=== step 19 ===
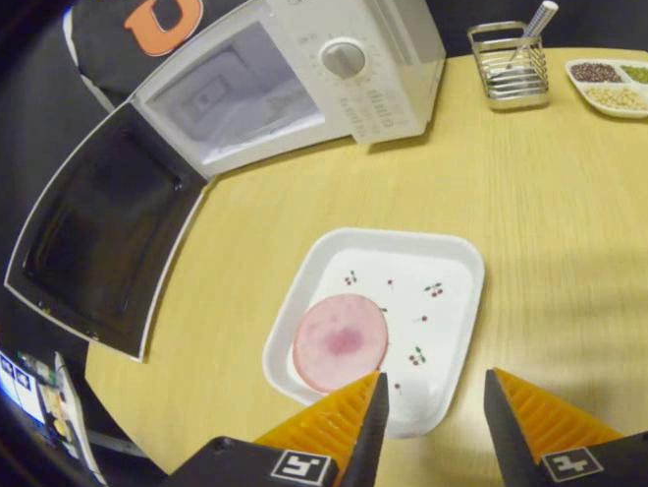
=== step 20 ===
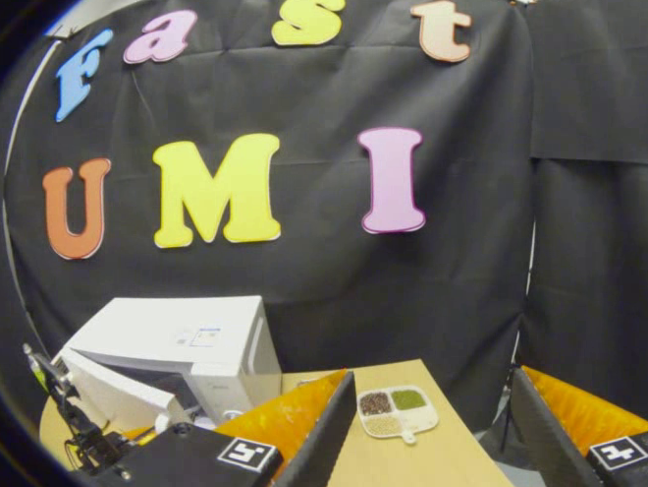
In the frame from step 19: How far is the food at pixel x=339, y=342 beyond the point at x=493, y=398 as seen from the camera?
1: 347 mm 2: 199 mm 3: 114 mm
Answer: 3
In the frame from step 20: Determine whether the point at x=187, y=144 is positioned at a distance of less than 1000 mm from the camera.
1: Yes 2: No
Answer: 1
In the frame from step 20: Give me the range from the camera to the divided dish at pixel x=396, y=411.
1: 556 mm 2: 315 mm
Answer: 1
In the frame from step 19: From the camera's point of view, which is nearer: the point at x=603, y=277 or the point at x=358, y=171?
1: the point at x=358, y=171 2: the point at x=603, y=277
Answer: 2
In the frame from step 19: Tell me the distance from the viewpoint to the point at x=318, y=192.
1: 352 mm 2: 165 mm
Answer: 1
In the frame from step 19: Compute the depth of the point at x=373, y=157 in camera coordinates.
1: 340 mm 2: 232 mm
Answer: 1
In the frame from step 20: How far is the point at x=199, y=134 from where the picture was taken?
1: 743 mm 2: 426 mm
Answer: 1
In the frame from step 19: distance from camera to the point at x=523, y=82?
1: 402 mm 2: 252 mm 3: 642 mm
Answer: 2
